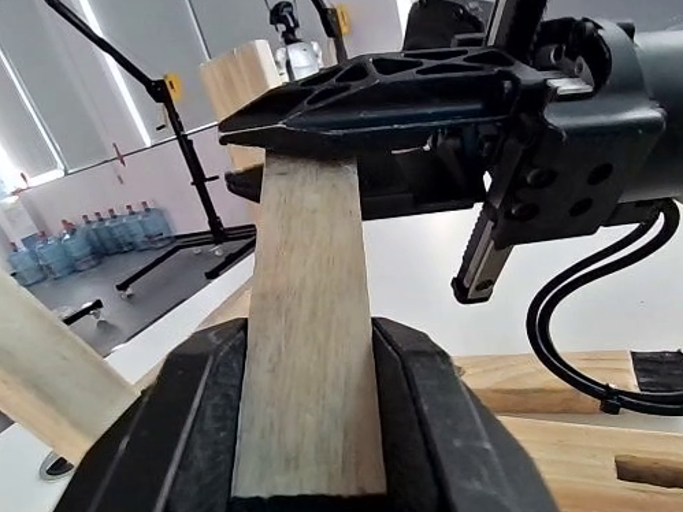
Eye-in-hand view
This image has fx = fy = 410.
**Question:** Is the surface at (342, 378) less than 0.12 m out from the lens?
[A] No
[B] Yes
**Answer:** B

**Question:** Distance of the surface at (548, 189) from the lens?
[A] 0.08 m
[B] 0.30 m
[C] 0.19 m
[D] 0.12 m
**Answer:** D

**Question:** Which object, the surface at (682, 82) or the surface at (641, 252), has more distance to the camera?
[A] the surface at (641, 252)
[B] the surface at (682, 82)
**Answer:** A

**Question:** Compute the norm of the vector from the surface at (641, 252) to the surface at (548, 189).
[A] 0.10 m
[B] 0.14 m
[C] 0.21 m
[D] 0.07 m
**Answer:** A

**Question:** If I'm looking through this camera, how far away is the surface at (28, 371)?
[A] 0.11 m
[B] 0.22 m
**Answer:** A

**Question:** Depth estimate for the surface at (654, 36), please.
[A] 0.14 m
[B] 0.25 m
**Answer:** A

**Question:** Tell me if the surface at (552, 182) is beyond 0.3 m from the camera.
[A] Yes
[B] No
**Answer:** B

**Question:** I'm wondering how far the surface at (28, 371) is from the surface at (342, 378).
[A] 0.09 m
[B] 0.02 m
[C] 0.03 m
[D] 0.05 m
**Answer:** A

